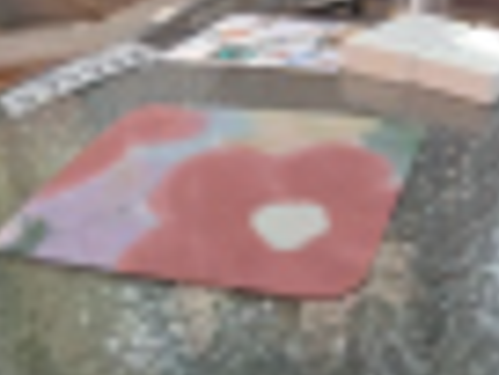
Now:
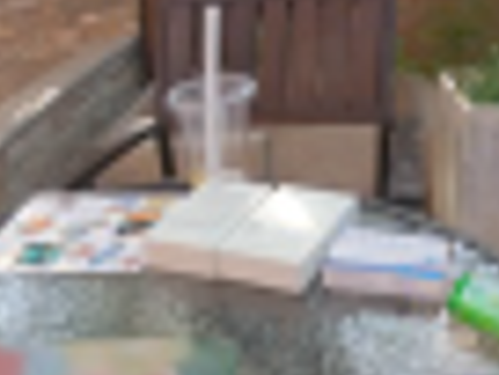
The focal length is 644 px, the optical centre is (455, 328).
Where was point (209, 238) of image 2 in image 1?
[408, 48]
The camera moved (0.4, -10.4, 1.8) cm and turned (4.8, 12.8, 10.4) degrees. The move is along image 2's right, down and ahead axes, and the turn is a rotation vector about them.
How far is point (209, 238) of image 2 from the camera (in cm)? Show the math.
In image 1: (408, 48)
Lens distortion: too large to triangulate
Estimated depth ~ 49.6 cm
